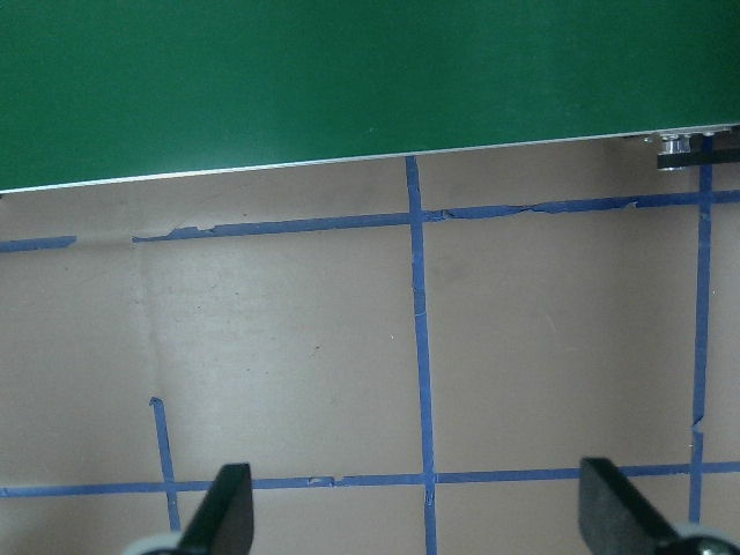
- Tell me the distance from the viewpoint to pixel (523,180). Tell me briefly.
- Around 44.8 cm.
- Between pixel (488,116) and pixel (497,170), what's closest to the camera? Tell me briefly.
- That would be pixel (488,116).
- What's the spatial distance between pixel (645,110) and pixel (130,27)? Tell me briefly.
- Roughly 36.1 cm.
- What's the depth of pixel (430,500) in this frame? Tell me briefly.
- 49.8 cm, roughly.
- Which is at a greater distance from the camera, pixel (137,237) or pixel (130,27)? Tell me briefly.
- I think pixel (137,237).
